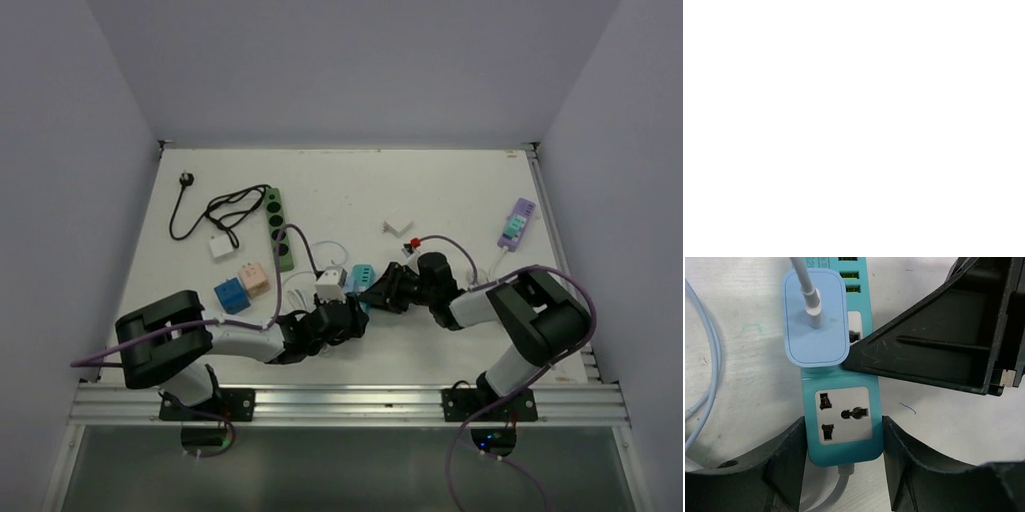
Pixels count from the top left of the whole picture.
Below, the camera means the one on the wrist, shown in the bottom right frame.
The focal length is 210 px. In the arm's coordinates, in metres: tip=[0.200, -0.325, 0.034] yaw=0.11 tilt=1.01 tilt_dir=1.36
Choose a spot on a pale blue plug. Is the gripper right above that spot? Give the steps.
Pale blue plug: at (818, 346)
Where the gripper would land: (847, 420)
Error right in the picture ≈ -0.033 m
Error up in the picture ≈ 0.039 m
Picture right, in the arm's axes = (cos(yaw), sin(yaw)) = (cos(0.11), sin(0.11)) = (0.994, 0.110)
Picture up, in the arm's axes = (-sin(yaw), cos(yaw)) = (-0.110, 0.994)
Move = error right × picture right + error up × picture up = -0.033 × (0.994, 0.110) + 0.039 × (-0.110, 0.994) = (-0.037, 0.035) m
New position = tip + move = (0.200, -0.325) + (-0.037, 0.035) = (0.163, -0.290) m
Length of the move = √((-0.037)² + 0.035²) = 0.051 m
Lined up (within 0.02 m)? 0.051 ≥ 0.02, so no
